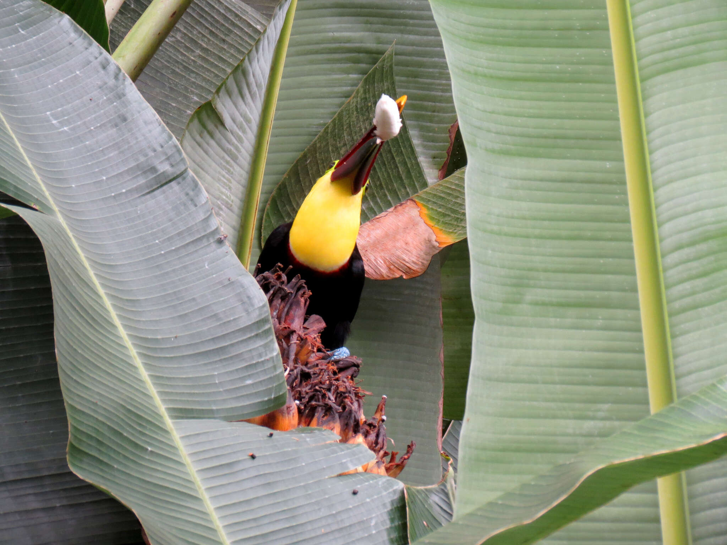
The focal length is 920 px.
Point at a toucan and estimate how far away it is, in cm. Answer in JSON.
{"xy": [334, 232], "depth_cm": 120.4}
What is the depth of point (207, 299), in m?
0.77
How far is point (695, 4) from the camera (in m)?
0.83
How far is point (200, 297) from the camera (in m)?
0.77
